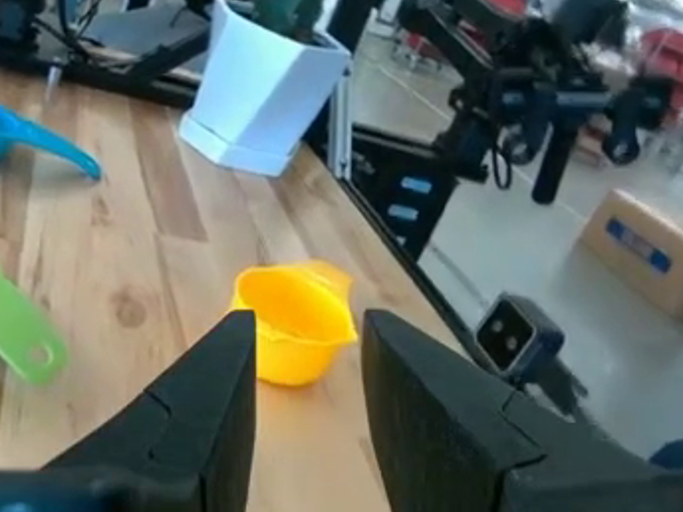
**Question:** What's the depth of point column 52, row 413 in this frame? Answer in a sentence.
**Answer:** In camera coordinates, point column 52, row 413 has a depth of 0.287 m.

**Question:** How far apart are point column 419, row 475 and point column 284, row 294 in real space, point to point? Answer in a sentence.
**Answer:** A string stretched from point column 419, row 475 to point column 284, row 294 would measure 0.318 m.

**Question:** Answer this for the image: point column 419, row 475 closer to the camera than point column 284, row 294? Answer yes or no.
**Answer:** Yes.

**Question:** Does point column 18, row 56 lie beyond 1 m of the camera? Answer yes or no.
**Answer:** No.

